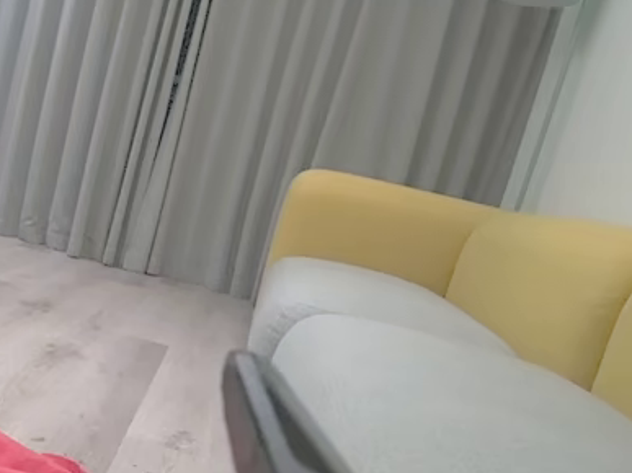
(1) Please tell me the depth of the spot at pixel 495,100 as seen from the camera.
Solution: 387.6cm
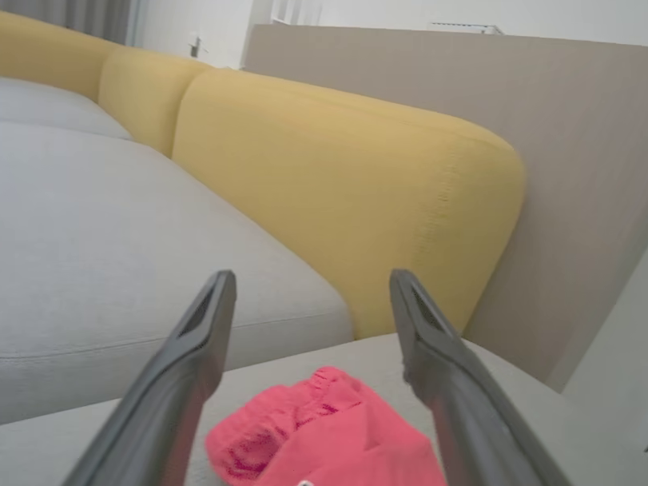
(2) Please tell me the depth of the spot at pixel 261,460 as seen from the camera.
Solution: 22.2cm
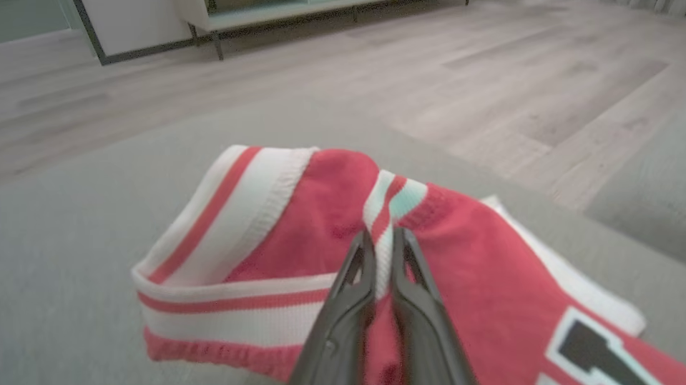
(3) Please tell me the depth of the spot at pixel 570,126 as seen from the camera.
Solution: 111.0cm
